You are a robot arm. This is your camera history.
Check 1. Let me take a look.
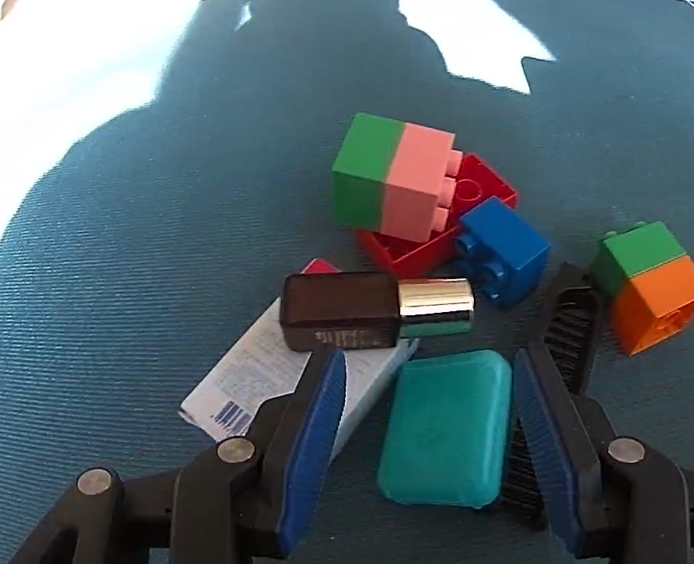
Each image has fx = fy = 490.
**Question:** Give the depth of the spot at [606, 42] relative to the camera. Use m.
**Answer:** Roughly 0.31m

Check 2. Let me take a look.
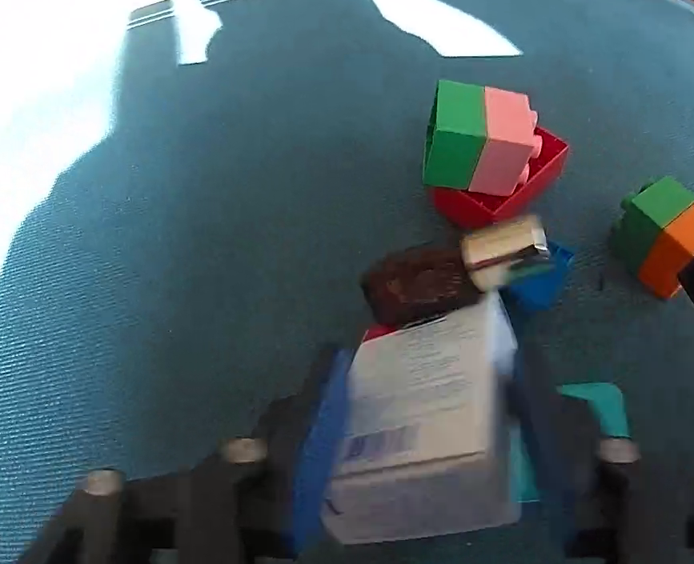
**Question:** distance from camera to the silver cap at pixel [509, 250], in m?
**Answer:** Roughly 0.13m

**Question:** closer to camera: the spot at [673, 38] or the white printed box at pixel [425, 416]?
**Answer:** The white printed box at pixel [425, 416]

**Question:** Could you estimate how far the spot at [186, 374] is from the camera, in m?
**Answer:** Roughly 0.19m

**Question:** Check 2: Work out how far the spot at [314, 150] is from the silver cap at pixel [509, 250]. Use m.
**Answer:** Roughly 0.15m

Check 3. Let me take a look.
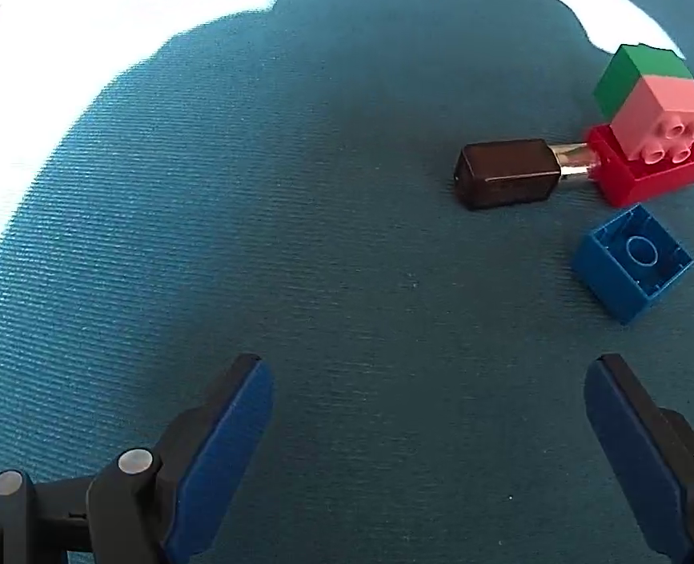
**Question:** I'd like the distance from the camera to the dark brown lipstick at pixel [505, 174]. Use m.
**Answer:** Roughly 0.16m

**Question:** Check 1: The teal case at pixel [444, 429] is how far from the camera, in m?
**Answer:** Roughly 0.14m

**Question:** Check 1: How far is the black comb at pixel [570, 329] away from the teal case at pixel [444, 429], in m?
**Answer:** Roughly 0.06m

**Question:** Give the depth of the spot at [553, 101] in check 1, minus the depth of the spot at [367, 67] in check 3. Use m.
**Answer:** 0.04m

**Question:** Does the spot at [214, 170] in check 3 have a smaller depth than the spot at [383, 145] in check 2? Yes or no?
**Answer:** Yes

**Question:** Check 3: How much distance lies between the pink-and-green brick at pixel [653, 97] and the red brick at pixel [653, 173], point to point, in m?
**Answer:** Roughly 0.03m

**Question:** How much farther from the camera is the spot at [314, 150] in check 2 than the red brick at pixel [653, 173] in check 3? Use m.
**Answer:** 0.09m

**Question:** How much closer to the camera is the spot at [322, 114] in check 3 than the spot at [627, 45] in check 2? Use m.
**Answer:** 0.11m

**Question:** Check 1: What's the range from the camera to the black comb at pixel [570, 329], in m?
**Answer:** Roughly 0.17m

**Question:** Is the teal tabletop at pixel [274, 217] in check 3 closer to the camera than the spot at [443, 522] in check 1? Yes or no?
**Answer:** No

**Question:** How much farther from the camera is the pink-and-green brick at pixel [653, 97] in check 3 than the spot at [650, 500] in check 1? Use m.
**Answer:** 0.08m

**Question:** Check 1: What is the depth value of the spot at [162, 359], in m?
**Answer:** Roughly 0.19m

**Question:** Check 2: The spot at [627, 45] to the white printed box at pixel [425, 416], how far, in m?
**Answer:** Roughly 0.37m

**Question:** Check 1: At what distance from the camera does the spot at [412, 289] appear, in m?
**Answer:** Roughly 0.15m

